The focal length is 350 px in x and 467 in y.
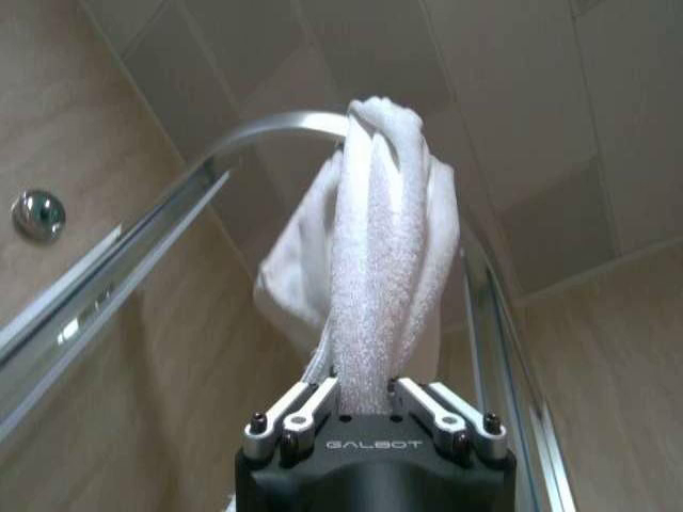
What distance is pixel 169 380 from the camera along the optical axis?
0.983 m

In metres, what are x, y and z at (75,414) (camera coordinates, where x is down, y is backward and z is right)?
(0.259, -0.772, -0.604)

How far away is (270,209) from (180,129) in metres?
0.364

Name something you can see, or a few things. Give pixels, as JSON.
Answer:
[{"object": "white towel", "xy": [374, 266]}]

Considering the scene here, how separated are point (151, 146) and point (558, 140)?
1.256 meters

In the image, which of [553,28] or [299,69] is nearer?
[553,28]

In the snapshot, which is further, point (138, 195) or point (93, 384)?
point (138, 195)

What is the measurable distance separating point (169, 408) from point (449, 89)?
3.372 ft

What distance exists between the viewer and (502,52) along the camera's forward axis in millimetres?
908

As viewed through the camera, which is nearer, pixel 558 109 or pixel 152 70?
pixel 558 109

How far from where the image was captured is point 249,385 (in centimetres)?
123.1

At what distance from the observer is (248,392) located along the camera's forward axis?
3.994ft

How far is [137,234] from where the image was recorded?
556 millimetres

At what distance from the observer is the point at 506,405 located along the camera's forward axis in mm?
535

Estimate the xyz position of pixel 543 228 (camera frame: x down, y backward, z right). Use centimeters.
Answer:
(-7.5, -108.1, 62.1)

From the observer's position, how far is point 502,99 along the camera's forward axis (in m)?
0.954

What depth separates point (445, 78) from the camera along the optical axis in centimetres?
96.1

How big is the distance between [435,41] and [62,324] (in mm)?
923
